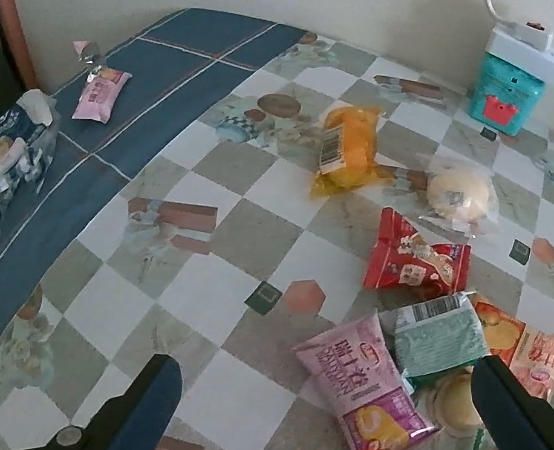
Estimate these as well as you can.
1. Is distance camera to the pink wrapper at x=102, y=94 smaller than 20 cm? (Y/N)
N.
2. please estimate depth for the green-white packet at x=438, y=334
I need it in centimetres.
About 22.6 cm.
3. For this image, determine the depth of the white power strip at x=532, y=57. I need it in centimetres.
About 31.8 cm.
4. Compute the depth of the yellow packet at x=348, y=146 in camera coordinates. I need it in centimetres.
About 32.4 cm.
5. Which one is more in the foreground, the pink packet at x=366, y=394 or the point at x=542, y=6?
The pink packet at x=366, y=394.
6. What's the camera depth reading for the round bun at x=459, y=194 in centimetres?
About 28.7 cm.
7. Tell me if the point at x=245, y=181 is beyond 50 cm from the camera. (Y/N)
N.
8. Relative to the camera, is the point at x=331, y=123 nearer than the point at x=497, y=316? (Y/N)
N.
